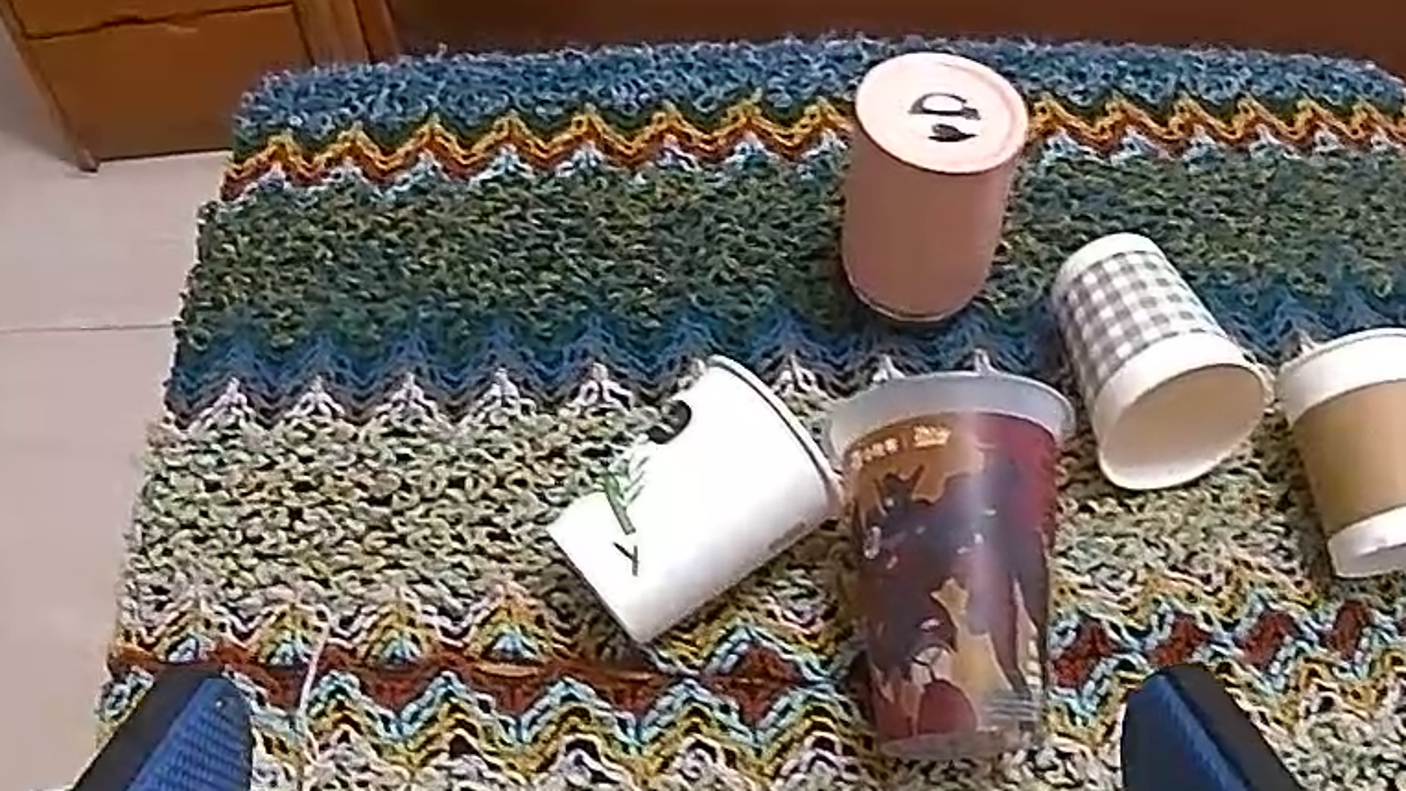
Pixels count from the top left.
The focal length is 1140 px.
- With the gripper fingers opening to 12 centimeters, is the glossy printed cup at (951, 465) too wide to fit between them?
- no
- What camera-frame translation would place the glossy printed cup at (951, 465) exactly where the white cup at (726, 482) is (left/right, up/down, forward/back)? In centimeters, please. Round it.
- 7 centimeters left, 1 centimeter down, 2 centimeters forward
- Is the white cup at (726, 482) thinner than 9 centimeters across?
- yes
